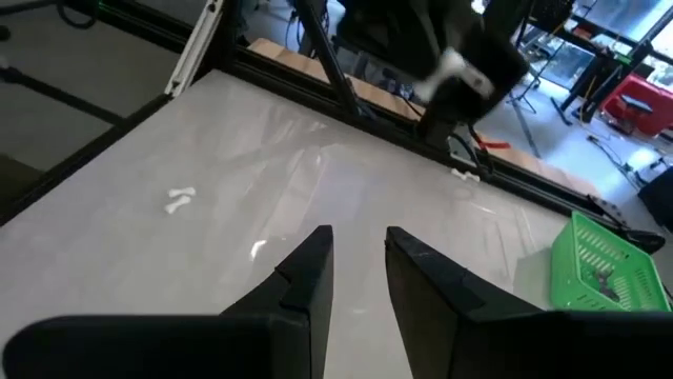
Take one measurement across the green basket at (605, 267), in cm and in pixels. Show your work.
Physical size ~ 13.0 cm
Opposite edges: (551, 260), (654, 262)
Size in pixels = sqrt((654 - 551)**2 + (262 - 260)**2) = 103 px
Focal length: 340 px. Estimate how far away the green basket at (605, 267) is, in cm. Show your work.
Depth = focal length * physical size / size in pixels = 340 * 13.0 / 103 = 42.9 cm
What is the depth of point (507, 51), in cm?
22.9
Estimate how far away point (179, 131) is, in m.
0.405
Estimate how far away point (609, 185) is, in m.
2.858
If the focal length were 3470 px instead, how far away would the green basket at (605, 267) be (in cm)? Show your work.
Depth = focal length * physical size / size in pixels = 3470 * 13.0 / 103 = 438.0 cm
